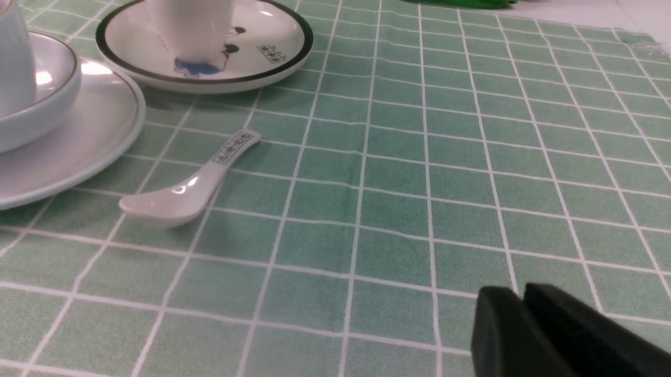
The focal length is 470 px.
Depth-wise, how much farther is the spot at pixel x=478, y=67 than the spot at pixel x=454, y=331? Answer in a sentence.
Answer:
The distance from the camera to the spot at pixel x=478, y=67 minus the distance to the spot at pixel x=454, y=331 comes out to 23.0 cm.
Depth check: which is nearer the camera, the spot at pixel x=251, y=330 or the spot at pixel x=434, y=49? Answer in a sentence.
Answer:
Between the spot at pixel x=251, y=330 and the spot at pixel x=434, y=49, the one more in the foreground is the spot at pixel x=251, y=330.
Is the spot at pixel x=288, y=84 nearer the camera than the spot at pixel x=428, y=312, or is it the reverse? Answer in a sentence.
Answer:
Looking at the spot at pixel x=288, y=84 and the spot at pixel x=428, y=312, what sits nearer the lens is the spot at pixel x=428, y=312.
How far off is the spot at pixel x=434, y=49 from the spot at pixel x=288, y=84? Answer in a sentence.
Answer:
As the crow flies, the spot at pixel x=288, y=84 to the spot at pixel x=434, y=49 is 17.5 cm.
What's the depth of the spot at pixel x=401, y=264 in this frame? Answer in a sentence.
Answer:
The camera is separated from the spot at pixel x=401, y=264 by 28.8 cm.
